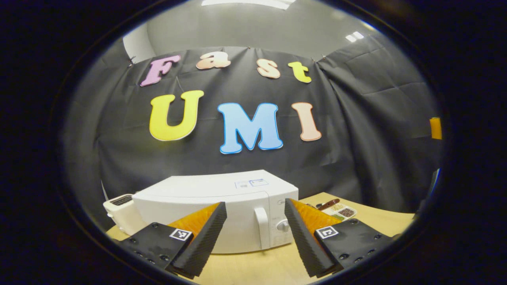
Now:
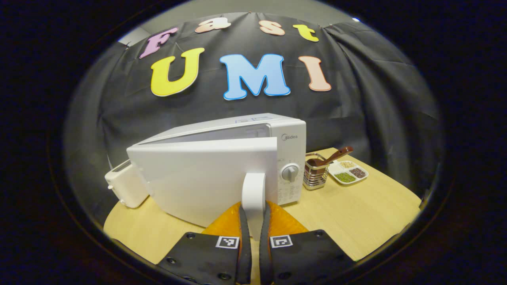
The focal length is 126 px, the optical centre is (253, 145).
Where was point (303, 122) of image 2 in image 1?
[295, 189]
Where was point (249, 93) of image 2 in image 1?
[244, 147]
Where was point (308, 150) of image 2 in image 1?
[301, 197]
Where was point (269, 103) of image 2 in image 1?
[263, 156]
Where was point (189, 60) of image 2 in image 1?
[188, 104]
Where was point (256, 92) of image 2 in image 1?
[250, 147]
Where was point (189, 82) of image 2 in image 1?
[188, 131]
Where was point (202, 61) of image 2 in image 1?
[201, 107]
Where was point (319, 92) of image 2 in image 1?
[310, 141]
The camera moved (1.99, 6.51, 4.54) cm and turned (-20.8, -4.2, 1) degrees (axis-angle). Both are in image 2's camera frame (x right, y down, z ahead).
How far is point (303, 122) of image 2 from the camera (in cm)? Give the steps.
In image 1: (295, 189)
Lens distortion: too large to triangulate
Depth by eye ≈ 24.0 cm
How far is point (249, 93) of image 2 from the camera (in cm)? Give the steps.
In image 1: (244, 147)
Lens distortion: too large to triangulate
Depth by eye ≈ 58.7 cm
